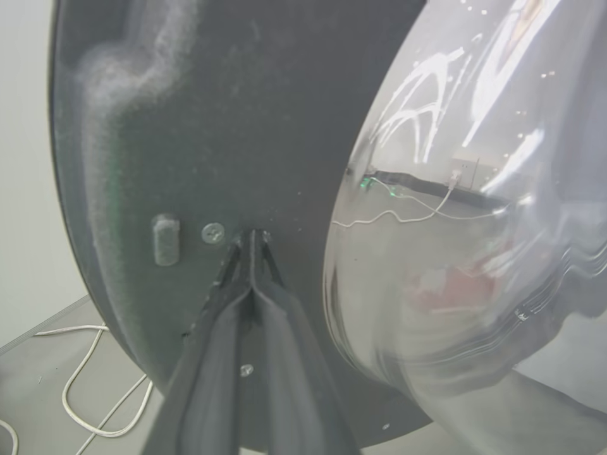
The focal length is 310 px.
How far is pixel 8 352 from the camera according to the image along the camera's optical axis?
630mm

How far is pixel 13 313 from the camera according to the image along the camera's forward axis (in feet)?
1.858

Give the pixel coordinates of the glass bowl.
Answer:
(496, 190)

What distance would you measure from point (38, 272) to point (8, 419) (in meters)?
0.285

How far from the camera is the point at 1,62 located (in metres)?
0.417

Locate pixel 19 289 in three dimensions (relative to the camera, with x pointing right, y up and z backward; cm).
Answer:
(-58.1, -13.0, -56.0)

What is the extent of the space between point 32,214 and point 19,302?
19.7 cm

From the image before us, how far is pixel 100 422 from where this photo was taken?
53.1cm

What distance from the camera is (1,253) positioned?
0.508 m

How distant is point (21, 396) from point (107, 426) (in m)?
0.211

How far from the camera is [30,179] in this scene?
50.8 centimetres

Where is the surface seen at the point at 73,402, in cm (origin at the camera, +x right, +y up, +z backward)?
(-45.3, -34.9, -55.6)

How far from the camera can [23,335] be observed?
0.598 metres

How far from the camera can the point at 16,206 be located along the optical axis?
502 mm
